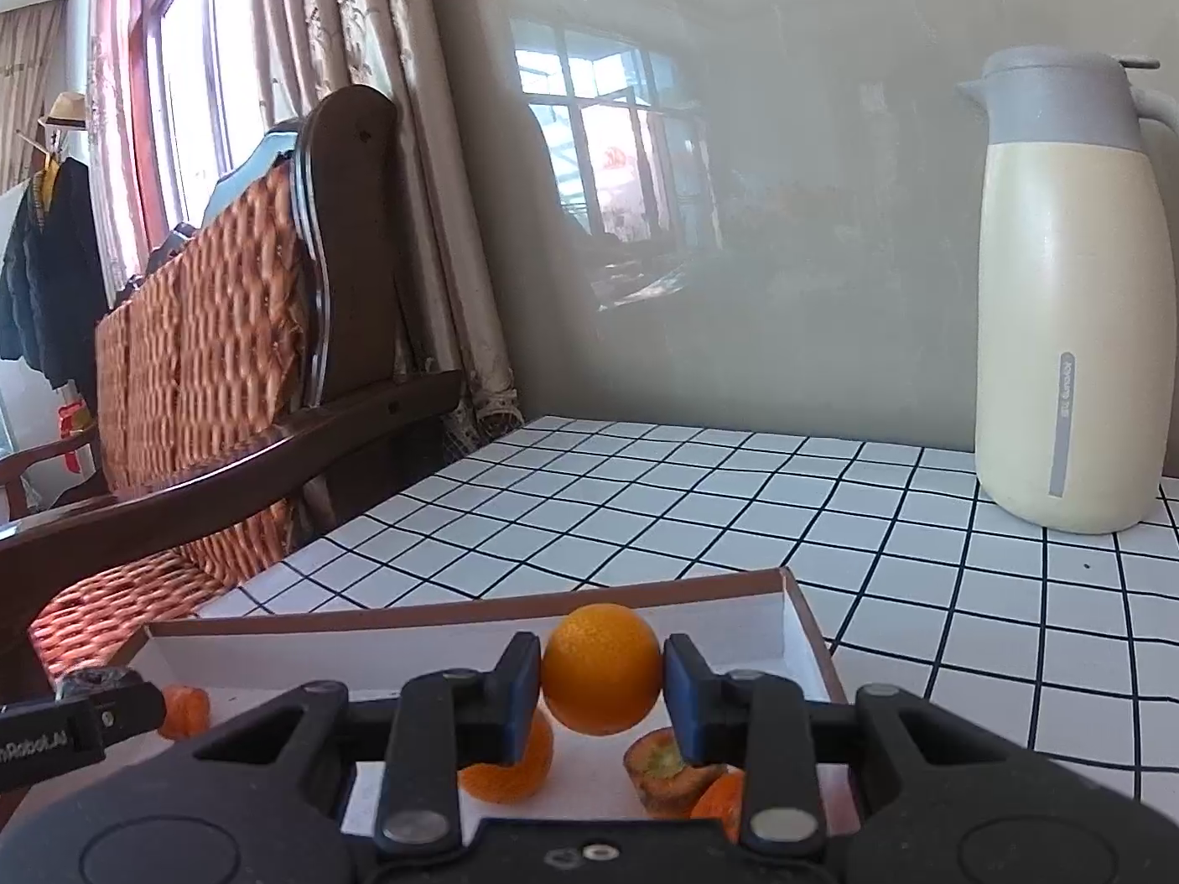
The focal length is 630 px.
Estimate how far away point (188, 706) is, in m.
0.242
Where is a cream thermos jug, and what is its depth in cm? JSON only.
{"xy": [1076, 360], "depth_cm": 24.8}
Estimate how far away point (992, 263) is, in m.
0.282
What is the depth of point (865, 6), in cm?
32.8
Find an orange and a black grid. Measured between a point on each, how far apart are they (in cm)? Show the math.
Orange: pixel (600, 658), depth ≈ 13.2 cm
Black grid: pixel (1127, 643), depth ≈ 20.2 cm
Difference in the image plane ≈ 23.9 cm
Depth difference = 20.2 − 13.2 = 7.0 cm
Straight-line distance = √(difference in the image plane² + depth difference²) = √(23.9² + 7.0²) = 24.9 cm
